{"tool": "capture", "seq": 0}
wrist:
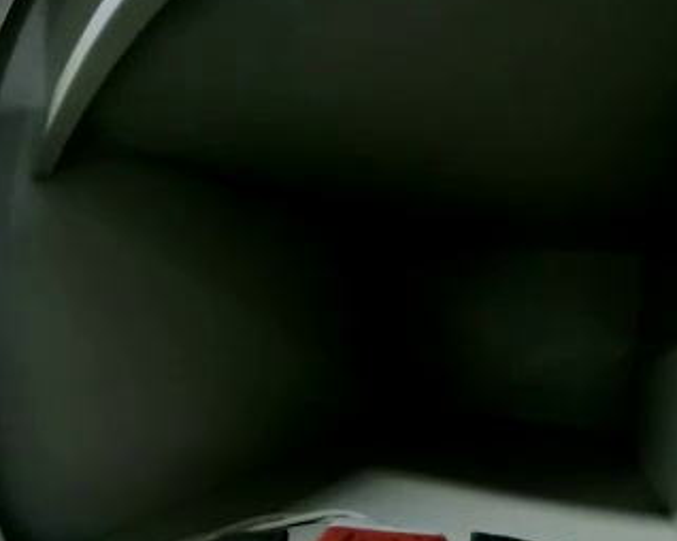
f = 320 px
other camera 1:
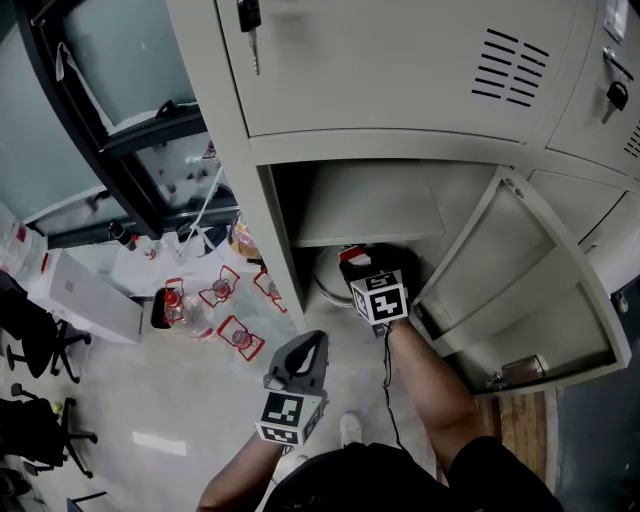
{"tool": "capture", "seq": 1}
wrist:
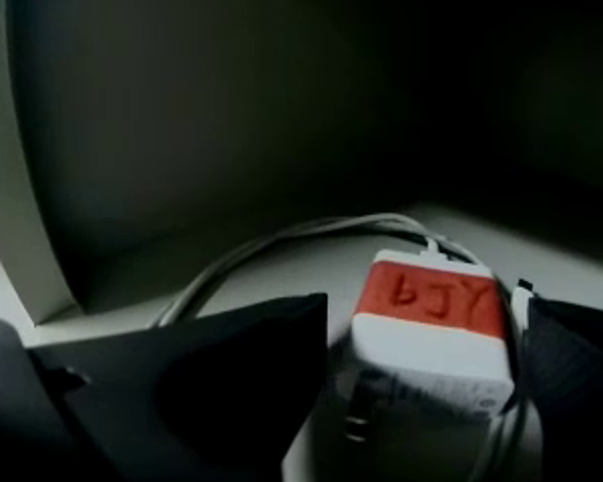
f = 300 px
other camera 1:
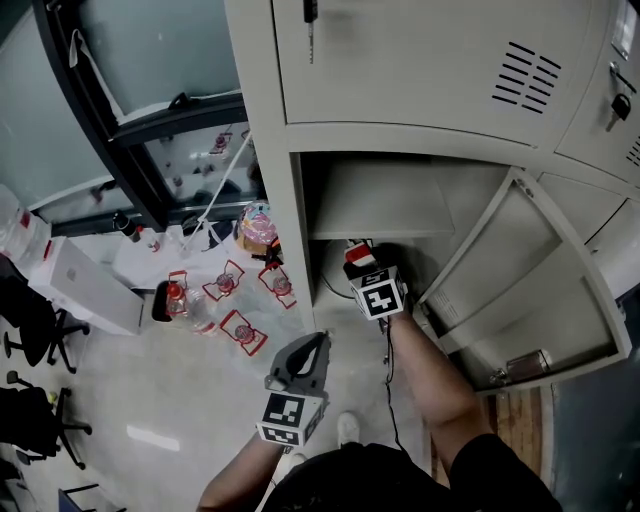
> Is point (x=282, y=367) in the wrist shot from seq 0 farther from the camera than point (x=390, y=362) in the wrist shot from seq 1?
Yes.
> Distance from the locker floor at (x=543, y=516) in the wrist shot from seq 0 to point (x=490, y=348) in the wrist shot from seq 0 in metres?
0.21 m.
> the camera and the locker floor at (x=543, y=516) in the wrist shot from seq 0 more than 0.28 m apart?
No.
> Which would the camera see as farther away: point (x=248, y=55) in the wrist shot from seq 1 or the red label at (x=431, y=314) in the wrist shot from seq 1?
Point (x=248, y=55) in the wrist shot from seq 1.
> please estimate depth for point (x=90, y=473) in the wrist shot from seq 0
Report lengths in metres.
0.13 m.
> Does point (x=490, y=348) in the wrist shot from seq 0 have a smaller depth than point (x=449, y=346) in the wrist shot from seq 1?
No.
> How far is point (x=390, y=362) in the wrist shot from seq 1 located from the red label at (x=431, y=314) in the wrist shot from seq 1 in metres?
0.02 m.
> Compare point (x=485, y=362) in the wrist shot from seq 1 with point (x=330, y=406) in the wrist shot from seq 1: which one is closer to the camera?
Point (x=485, y=362) in the wrist shot from seq 1.
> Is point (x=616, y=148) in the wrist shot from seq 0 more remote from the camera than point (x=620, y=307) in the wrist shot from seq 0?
No.
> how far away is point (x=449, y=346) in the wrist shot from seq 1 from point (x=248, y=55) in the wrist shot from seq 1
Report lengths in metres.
0.17 m.
